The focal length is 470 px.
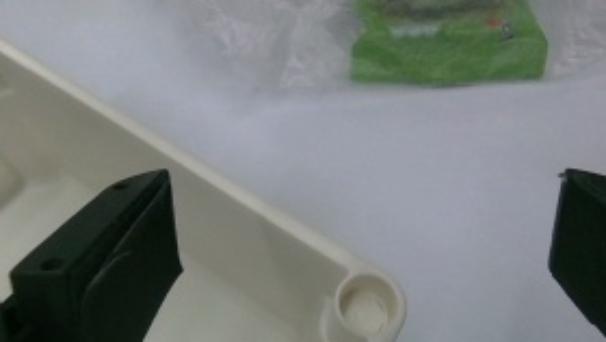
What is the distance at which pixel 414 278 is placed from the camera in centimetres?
21.0

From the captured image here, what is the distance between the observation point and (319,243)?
0.13m

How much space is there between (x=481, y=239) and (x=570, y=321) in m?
0.05

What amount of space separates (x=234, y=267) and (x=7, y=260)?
0.10m

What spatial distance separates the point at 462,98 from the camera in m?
0.27

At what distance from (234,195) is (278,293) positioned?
0.05 metres

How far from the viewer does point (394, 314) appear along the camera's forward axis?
4.83 inches

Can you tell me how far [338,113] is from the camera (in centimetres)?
25.6

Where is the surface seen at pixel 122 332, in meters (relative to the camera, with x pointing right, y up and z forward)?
(-0.028, -0.025, 0.075)

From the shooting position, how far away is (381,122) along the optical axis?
0.26 m

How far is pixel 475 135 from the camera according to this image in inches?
10.02

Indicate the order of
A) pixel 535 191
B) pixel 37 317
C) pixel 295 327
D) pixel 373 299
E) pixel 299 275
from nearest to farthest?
pixel 37 317, pixel 373 299, pixel 299 275, pixel 295 327, pixel 535 191

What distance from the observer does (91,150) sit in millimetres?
183

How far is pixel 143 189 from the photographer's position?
8.6cm

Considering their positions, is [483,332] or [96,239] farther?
[483,332]

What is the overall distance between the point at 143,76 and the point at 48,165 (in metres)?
0.07

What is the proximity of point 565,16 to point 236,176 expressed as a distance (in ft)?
0.81

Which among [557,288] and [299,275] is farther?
[557,288]

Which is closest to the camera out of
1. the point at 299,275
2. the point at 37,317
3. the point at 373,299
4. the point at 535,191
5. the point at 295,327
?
the point at 37,317

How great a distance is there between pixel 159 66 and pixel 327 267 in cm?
18.6

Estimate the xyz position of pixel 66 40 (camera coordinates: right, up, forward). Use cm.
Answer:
(-14.0, 7.8, 28.0)

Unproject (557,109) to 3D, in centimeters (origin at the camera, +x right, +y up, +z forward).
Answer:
(14.8, 3.6, 26.8)
